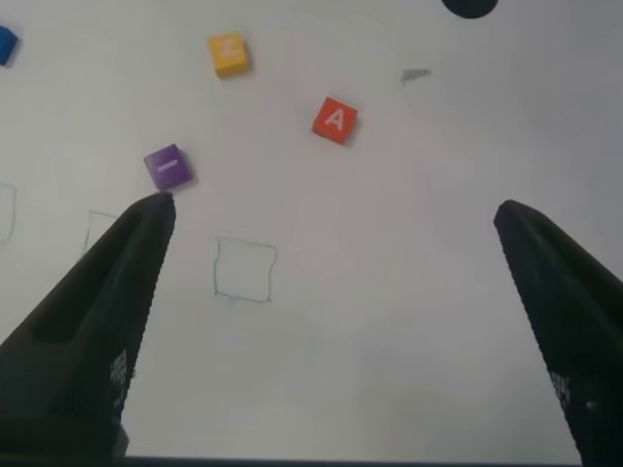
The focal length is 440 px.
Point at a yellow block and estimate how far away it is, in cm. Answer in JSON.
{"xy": [225, 43], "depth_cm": 37.7}
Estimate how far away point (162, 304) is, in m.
0.363
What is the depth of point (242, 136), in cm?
38.4
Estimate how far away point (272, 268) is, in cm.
37.2
